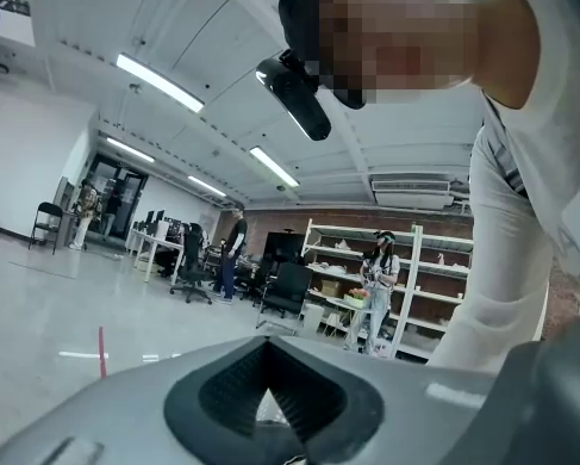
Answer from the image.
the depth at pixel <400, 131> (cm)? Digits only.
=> 211
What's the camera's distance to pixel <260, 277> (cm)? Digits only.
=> 405
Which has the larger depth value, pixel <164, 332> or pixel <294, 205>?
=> pixel <294, 205>
